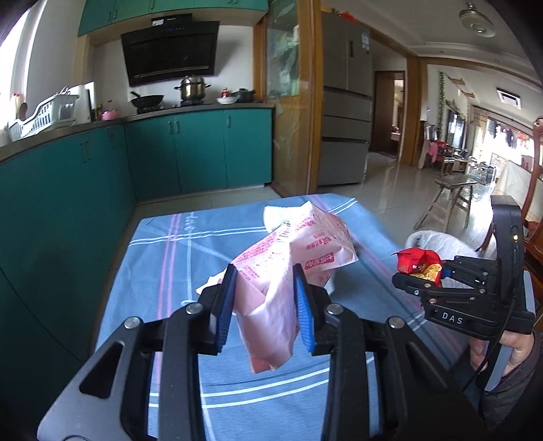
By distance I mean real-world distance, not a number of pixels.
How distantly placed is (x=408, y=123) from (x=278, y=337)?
4.54m

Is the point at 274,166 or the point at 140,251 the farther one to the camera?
the point at 274,166

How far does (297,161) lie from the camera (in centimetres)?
146.7

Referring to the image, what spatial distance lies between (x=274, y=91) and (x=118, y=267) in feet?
5.96

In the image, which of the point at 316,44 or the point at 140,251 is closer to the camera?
the point at 140,251

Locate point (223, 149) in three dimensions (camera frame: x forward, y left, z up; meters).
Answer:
(1.676, 0.333, 0.581)

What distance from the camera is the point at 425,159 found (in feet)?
9.85

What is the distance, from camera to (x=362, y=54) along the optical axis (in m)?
1.41

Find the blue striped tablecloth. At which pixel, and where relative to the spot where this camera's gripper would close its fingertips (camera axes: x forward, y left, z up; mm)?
(176, 257), offset (210, 153, -34)

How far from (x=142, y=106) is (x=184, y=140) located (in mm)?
539

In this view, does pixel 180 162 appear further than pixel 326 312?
Yes

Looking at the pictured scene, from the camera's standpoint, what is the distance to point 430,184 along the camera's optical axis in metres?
2.36

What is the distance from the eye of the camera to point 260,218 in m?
0.46

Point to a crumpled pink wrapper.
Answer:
(288, 257)

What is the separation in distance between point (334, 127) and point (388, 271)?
175.3 cm

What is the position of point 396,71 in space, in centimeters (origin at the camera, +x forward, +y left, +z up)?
(284.5, -277.1, 306.3)

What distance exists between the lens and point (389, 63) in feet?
9.39

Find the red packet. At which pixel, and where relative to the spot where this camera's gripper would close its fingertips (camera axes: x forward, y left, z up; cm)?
[418,261], offset (6.3, -18.5, -1.6)

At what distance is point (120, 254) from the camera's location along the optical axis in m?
1.04

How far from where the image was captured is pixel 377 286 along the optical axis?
0.28m
